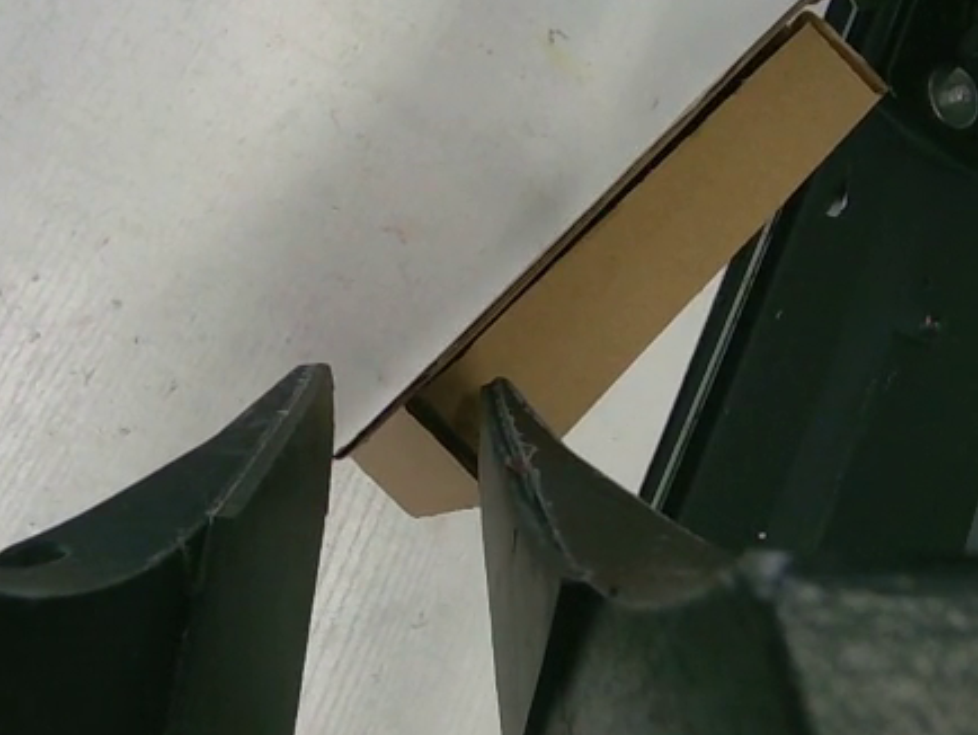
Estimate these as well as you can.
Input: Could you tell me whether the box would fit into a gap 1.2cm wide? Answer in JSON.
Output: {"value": false}
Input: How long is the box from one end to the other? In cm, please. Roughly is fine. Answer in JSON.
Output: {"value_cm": 14}
